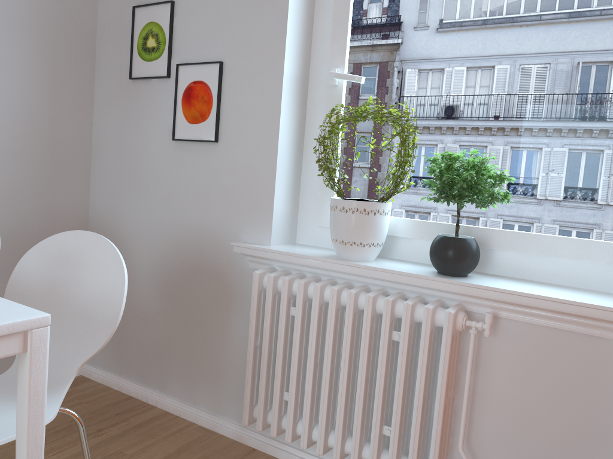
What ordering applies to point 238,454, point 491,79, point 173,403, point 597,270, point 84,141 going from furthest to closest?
point 84,141 > point 173,403 > point 238,454 > point 491,79 > point 597,270

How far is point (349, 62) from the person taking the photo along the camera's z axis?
6.61ft

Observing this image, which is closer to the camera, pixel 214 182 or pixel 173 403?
pixel 214 182

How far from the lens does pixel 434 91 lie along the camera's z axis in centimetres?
185

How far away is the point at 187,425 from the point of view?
2235 millimetres

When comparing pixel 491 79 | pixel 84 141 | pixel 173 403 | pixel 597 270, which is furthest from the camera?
pixel 84 141

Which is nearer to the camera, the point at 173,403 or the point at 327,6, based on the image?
the point at 327,6

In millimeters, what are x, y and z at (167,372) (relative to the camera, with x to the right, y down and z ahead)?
(-546, 665, 2362)

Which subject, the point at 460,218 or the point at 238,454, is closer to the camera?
the point at 460,218

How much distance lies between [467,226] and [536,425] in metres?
0.64

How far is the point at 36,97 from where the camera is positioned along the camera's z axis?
2.32 m

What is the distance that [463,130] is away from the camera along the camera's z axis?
180cm

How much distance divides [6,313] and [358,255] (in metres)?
1.11

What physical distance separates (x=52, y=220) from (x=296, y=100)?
4.20 feet

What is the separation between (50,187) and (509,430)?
2098 mm

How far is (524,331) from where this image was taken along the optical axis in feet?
5.11

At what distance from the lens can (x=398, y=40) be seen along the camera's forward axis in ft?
6.27

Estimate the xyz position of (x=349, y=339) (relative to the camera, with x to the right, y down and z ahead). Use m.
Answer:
(0.19, 0.38, 1.72)

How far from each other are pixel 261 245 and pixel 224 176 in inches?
13.5

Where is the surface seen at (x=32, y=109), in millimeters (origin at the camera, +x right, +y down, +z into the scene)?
(-1128, -498, 2315)

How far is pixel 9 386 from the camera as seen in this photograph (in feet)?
4.77

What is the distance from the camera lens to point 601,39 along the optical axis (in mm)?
1572

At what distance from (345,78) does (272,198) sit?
52 centimetres
